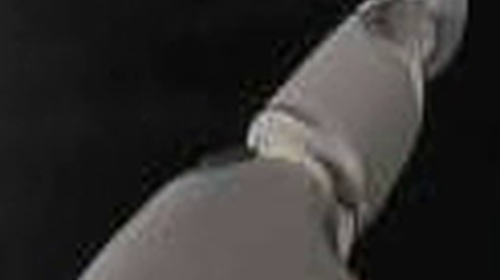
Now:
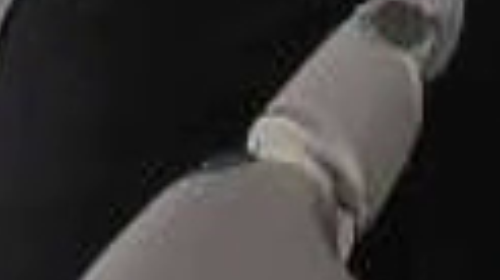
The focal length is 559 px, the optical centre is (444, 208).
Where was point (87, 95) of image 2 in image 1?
[43, 47]
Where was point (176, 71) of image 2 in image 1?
[130, 20]
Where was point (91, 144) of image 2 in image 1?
[46, 95]
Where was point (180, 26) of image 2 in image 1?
out of view
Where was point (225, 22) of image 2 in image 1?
out of view
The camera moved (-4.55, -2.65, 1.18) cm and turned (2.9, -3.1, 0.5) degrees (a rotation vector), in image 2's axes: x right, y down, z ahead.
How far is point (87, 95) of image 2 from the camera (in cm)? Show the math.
Match in image 1: (43, 47)
Lens distortion: too large to triangulate
Depth by eye ≈ 123.6 cm
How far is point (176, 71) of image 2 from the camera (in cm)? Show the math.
Match in image 1: (130, 20)
Lens distortion: too large to triangulate
Depth by eye ≈ 112.2 cm
